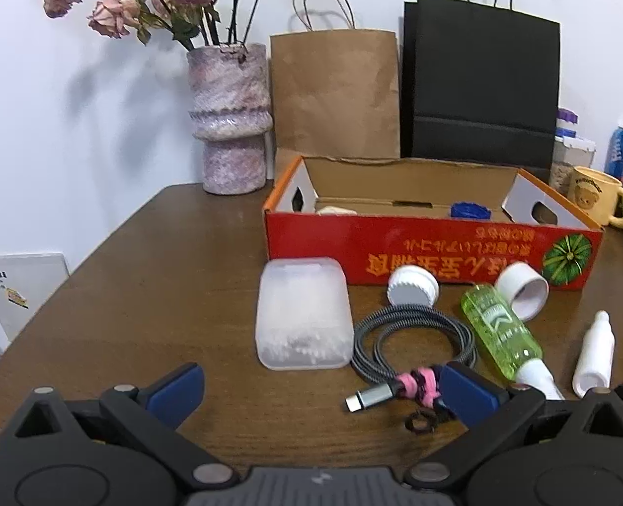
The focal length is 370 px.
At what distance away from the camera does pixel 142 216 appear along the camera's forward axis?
521 millimetres

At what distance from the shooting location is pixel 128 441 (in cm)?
7.1

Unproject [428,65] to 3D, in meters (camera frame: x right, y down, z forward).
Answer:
(0.169, -0.279, 0.479)

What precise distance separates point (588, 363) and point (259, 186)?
52.2 centimetres

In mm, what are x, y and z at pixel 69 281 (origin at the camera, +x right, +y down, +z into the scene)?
(-275, 28, 356)

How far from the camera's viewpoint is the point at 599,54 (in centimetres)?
51.2

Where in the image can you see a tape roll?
[523,287]

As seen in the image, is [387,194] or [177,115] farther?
[177,115]

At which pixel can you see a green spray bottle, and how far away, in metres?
(504, 337), 0.222 metres

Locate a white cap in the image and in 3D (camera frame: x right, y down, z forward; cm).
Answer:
(411, 285), at (7.6, 2.4, 27.3)

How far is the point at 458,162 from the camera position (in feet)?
1.587

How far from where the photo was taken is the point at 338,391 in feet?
0.732

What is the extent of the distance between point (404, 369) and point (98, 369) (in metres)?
0.225

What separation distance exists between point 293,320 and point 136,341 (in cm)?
13.7

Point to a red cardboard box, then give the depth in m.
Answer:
(429, 253), 0.308 m

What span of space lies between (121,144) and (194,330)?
0.552 meters

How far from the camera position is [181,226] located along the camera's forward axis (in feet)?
1.554

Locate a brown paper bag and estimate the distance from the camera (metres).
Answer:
[334,91], 0.547 metres

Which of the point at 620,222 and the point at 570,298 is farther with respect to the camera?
the point at 620,222

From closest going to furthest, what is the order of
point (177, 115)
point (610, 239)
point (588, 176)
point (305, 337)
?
1. point (305, 337)
2. point (610, 239)
3. point (588, 176)
4. point (177, 115)

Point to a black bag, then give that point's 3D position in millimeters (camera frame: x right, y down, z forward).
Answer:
[482,86], at (258, -259, 484)

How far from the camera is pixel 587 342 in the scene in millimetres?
212

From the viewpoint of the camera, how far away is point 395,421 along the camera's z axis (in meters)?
0.198
